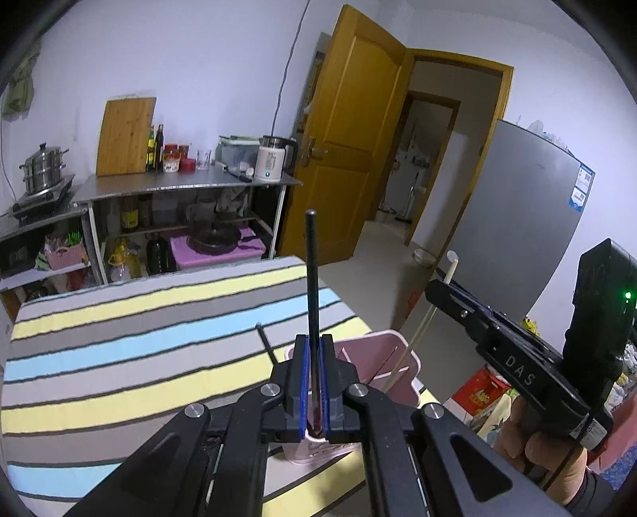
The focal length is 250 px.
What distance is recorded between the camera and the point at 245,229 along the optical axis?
4.931 ft

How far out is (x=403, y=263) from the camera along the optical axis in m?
2.489

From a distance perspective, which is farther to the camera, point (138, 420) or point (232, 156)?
point (232, 156)

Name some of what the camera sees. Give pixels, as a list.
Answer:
- black chopstick [311,278]

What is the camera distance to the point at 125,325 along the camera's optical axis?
328 mm

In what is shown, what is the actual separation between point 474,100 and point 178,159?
291.1 cm

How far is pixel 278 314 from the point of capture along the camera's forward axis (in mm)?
463

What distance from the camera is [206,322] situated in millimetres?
396

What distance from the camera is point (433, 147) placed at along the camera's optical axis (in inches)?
116.60

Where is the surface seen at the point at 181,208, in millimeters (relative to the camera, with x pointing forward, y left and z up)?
(1267, 801, 415)

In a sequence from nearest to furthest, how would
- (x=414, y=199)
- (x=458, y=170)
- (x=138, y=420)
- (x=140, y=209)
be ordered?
(x=138, y=420) → (x=140, y=209) → (x=458, y=170) → (x=414, y=199)

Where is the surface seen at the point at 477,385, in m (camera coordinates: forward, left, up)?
(1.011, -0.872, -0.582)

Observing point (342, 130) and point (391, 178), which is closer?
point (342, 130)

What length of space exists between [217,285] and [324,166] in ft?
3.978

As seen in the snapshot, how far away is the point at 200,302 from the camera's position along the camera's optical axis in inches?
16.88

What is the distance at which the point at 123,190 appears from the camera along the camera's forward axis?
751mm

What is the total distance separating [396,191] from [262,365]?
3.706 metres

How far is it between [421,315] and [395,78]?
64.02 inches
